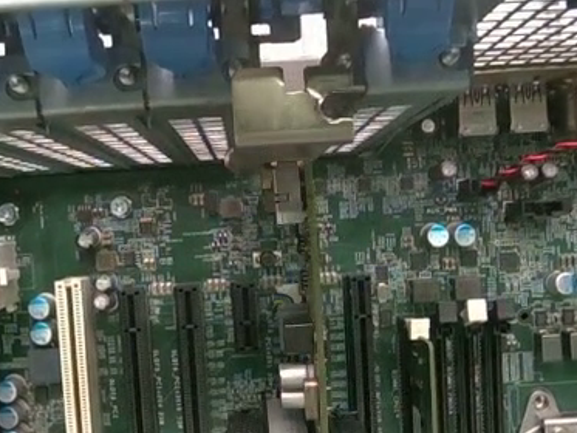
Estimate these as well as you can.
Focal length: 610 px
[request] In this photo, does the spot at (99, 170) lie less than 0.1 meters from the point the shot was taken from? Yes or no?
[reply] No.
[request] is the camera less than 0.37 meters away from the spot at (195, 238)
Yes or no?
[reply] Yes.
[request] At what distance from the camera does the spot at (47, 308) appear?
[reply] 0.210 meters.
[request] What's the range from the camera to the spot at (34, 293)?
[reply] 0.216 meters.
[request] What's the distance from my viewpoint to the spot at (155, 285)?
[reply] 0.219 meters.
